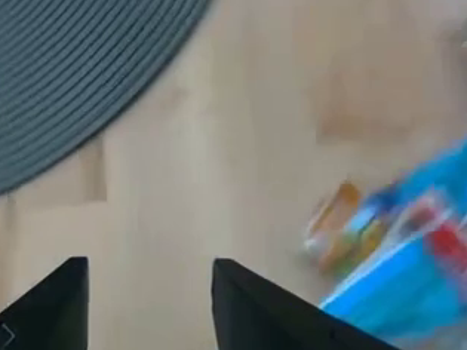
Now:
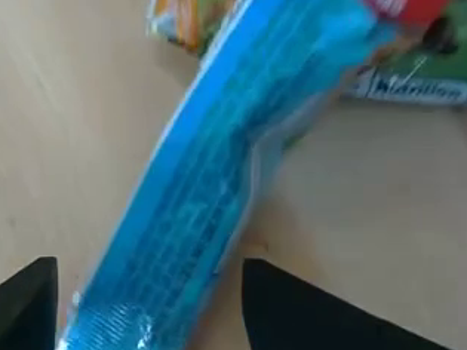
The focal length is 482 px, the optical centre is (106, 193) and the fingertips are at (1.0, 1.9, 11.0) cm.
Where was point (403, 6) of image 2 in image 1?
out of view
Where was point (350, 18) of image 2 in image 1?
[443, 300]
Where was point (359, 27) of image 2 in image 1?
[449, 308]
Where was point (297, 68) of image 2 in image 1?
[404, 317]
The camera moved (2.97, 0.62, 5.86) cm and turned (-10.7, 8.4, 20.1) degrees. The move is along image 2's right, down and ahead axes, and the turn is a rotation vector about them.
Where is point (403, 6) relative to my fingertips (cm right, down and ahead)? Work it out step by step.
Same point in image 1: out of view, so can't triangulate
Depth ~ 9.1 cm
Right of the camera ~ 5.7 cm
Down from the camera ~ -3.6 cm
From the fingertips = (right, down, depth) - fingertips = (5.7, -3.6, 9.1) - (1.0, 1.9, 11.0) = (4.7, -5.5, -1.9) cm
Between the fingers? no
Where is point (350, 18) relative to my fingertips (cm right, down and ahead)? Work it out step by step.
Same point in image 1: (443, 300)
Lens distortion: small
With the camera's turn undone = (443, 300) rotated by (10.7, -8.4, -20.1) degrees = (347, 106)
Parallax in y = 106 - 18 = 88 px
Pixels from centre = 106 - 193 = -87 px
Depth = (focal length * move down - pixels from centre * move ahead) / parallax = (482 * 0.62 - (-87) * 5.86) / 88 = (298.84 - (-509.82)) / 88 = 808.66 / 88 = 9.2 cm
Right of the camera = (x - centre x) * depth / focal length = (350 - 106) * 9.2 / 482 = 4.7 cm
Down from the camera = (y - centre y) * depth / focal length = (18 - 193) * 9.2 / 482 = -3.3 cm
From the fingertips = (right, down, depth) - fingertips = (4.7, -3.3, 9.2) - (1.0, 1.9, 11.0) = (3.7, -5.2, -1.8) cm
Between the fingers? no
